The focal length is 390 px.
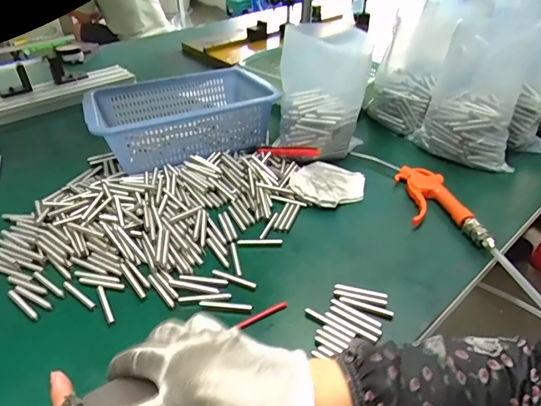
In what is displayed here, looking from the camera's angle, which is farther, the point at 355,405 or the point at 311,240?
the point at 311,240

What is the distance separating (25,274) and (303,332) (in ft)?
1.133

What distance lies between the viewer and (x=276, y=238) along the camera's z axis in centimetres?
52.4

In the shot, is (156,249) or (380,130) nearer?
(156,249)

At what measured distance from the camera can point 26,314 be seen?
431 mm

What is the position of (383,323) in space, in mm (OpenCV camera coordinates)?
(119, 127, 412)

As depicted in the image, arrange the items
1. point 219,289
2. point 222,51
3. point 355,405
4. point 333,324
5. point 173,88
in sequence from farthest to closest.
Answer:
point 222,51
point 173,88
point 219,289
point 333,324
point 355,405

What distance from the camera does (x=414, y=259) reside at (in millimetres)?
498

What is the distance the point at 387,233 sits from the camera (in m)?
0.533

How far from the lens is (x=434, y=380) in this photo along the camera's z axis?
0.865 ft

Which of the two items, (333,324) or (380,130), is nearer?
(333,324)

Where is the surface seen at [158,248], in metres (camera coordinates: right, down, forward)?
(-0.139, 0.056, 0.484)

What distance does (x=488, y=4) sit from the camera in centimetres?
75.3

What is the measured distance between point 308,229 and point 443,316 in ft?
0.651

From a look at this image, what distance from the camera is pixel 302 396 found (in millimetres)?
248

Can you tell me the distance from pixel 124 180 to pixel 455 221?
484 mm

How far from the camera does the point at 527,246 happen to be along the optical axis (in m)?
1.599

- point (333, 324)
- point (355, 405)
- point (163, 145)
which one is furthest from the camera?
point (163, 145)

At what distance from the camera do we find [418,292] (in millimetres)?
459

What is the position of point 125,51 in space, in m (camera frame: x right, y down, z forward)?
(-0.837, -0.870, 2.250)

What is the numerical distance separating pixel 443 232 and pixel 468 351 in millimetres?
287

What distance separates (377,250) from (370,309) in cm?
10.9

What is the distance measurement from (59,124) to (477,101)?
34.50 inches
